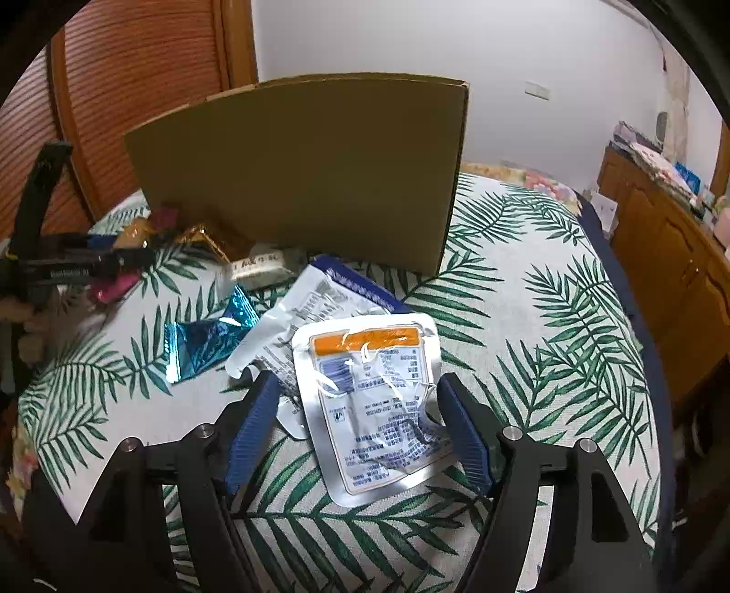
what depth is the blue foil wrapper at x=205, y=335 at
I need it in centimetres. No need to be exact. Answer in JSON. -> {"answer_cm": 14}
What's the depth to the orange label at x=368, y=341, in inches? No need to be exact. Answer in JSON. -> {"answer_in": 5}
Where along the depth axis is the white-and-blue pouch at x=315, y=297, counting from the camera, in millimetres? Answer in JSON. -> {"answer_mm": 145}
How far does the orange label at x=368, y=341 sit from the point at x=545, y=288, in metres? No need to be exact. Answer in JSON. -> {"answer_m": 0.15}
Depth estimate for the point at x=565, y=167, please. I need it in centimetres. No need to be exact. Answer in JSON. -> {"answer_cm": 141}
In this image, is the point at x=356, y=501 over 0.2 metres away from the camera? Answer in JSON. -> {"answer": false}
